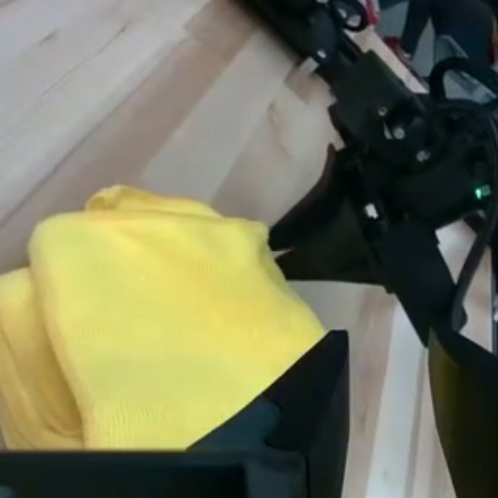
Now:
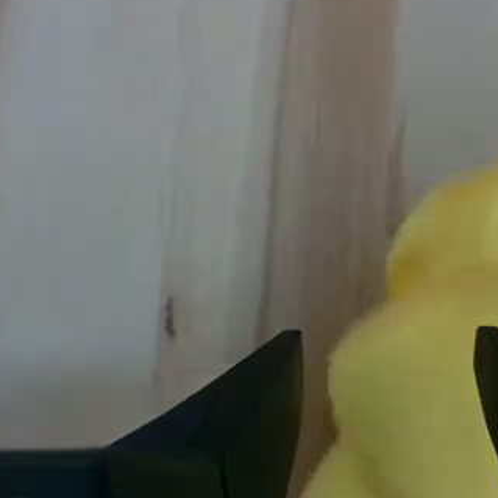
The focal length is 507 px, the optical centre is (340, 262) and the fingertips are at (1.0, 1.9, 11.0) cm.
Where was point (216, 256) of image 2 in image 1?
[4, 174]
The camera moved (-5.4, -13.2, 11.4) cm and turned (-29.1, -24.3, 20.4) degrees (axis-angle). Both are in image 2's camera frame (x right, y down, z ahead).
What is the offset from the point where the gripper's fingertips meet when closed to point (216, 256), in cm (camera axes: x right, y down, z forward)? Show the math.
In image 1: (4, 174)
Lens distortion: small
Without the rotation = (4, 174) rotated by (29.1, 24.3, -20.4) degrees = (173, 3)
Parallax in y = 3 - 256 = -253 px
Pixels from centre = 3 - 262 = -259 px
Depth = (focal length * move down - pixels from centre * move ahead) / parallax = (507 * (-13.2) - (-259) * 11.4) / (-253) = (-6692.4 - (-2952.6)) / (-253) = -3739.8 / (-253) = 14.8 cm
Right of the camera = (x - centre x) * depth / focal length = (216 - 340) * 14.8 / 507 = -3.6 cm
Down from the camera = (y - centre y) * depth / focal length = (256 - 262) * 14.8 / 507 = -0.2 cm
Offset = (right, down, depth) - fingertips = (-3.6, -0.2, 14.8) - (1.0, 1.9, 11.0) = (-4.6, -2.1, 3.8) cm
Would the fingertips close on that exact spot? no
